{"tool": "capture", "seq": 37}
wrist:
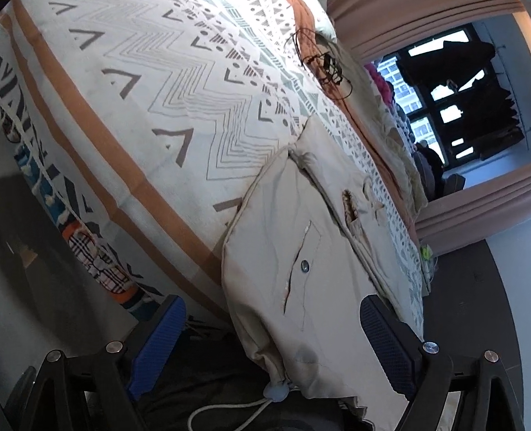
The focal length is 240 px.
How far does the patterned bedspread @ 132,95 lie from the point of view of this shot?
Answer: 16.1 cm.
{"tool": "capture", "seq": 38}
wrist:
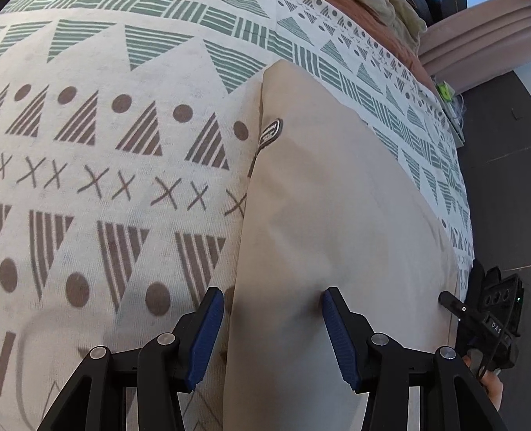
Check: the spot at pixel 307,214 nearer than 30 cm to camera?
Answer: yes
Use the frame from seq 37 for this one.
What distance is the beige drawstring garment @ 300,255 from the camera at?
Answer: The depth is 27.1 cm.
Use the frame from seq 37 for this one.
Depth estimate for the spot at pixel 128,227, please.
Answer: Close to 16.2 cm.
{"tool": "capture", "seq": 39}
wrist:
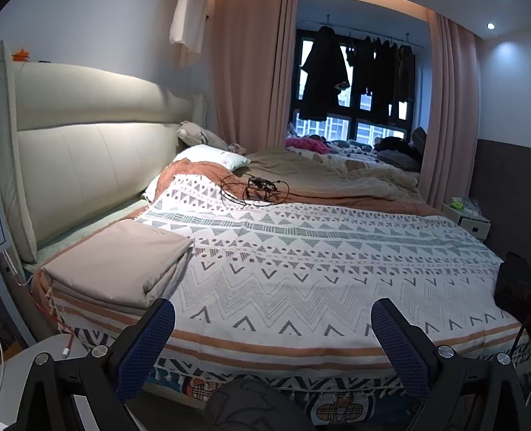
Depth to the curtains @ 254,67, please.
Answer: Approximately 169.3 cm.
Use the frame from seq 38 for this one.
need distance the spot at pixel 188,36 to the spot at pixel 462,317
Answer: It's about 43.9 cm.
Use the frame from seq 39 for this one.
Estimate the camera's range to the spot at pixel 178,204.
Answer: Its depth is about 100.5 cm.
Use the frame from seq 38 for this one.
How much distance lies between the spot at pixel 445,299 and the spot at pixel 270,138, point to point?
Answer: approx 27.6 cm
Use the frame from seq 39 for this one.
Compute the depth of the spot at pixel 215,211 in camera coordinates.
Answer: It's roughly 101.4 cm from the lens.
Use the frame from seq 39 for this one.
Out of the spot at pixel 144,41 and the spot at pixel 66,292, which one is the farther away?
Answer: The spot at pixel 144,41, it's more distant.
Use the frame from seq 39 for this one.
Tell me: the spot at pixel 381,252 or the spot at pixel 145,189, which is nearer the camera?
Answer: The spot at pixel 381,252 is nearer the lens.
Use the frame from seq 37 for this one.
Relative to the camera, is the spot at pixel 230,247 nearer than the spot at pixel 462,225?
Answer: yes
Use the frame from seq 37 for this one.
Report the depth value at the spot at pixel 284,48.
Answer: Approximately 67.1 cm.
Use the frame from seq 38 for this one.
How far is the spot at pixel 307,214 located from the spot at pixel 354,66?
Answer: Approximately 36.3 cm.
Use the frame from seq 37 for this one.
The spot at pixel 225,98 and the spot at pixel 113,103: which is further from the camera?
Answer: The spot at pixel 225,98, it's more distant.
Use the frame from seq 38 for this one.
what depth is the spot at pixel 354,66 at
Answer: The camera is 34.4 cm from the spot at pixel 354,66.
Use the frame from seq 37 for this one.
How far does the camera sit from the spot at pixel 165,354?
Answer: Roughly 7.9 cm from the viewpoint.
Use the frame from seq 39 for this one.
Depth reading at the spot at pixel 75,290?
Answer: I'd estimate 35.7 cm.
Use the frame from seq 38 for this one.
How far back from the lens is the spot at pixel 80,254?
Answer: About 9.6 cm from the camera.
